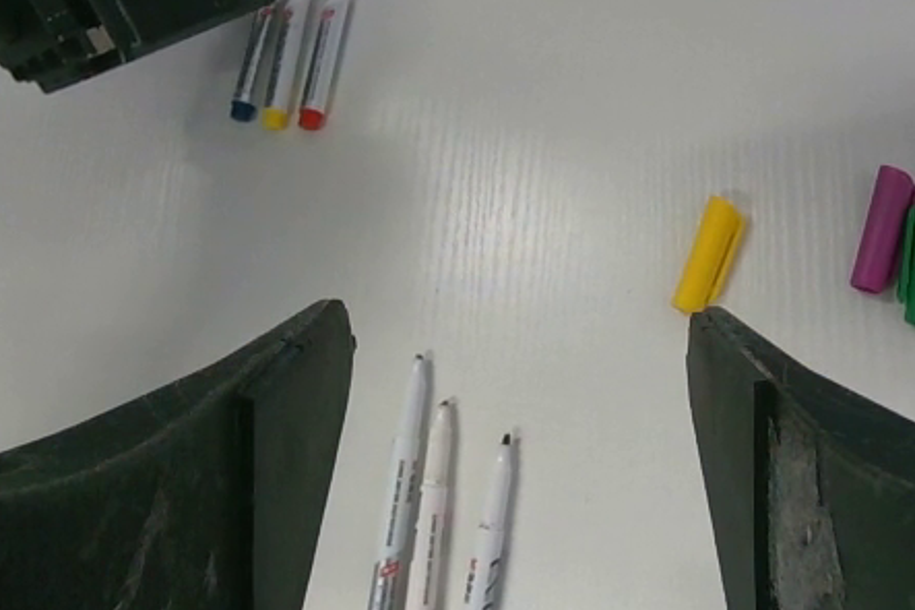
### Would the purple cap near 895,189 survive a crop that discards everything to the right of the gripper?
no

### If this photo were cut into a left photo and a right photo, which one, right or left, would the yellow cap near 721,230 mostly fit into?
right

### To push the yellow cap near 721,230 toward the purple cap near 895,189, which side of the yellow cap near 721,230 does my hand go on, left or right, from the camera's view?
left

